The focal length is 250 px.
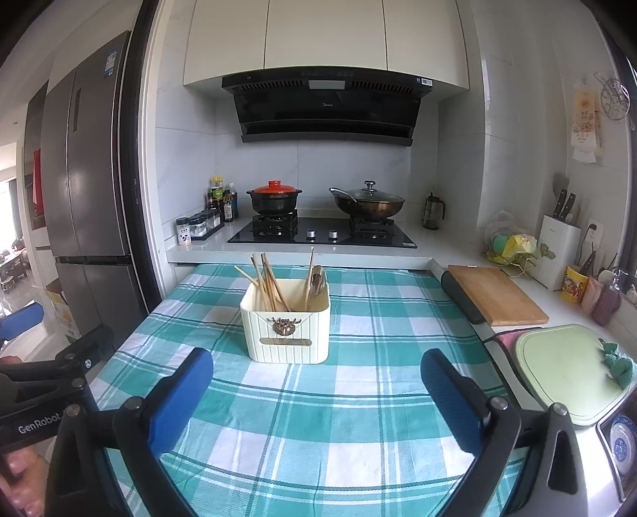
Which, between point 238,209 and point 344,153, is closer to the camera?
point 344,153

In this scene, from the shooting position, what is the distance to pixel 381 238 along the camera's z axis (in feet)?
3.422

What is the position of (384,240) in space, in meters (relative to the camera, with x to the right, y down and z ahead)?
(0.272, -0.075, 1.018)

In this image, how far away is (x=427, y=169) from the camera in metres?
1.278

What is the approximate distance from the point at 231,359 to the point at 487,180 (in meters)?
1.069

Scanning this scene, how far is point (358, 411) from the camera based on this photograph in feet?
1.179

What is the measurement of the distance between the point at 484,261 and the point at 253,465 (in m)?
0.983

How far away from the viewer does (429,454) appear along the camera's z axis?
264mm

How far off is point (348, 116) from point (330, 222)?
54.7 cm

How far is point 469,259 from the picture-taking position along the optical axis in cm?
85.4

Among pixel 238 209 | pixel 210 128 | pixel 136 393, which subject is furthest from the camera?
pixel 238 209

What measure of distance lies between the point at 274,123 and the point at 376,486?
1.368m

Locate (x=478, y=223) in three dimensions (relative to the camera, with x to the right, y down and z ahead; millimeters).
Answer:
(658, -154, 881)

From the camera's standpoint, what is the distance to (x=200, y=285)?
0.753 m

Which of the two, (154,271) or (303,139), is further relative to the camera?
(303,139)

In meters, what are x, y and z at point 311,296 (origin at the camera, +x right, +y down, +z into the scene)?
(-0.015, 0.081, 0.528)

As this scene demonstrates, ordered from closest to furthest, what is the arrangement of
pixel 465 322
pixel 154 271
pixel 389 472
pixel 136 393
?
pixel 389 472 < pixel 136 393 < pixel 465 322 < pixel 154 271

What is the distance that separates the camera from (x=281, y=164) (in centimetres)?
131.8

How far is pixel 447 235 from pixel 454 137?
510mm

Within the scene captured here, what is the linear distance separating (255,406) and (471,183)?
1.109m

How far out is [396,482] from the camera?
231 millimetres

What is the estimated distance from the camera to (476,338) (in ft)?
1.683

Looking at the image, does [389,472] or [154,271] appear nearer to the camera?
[389,472]
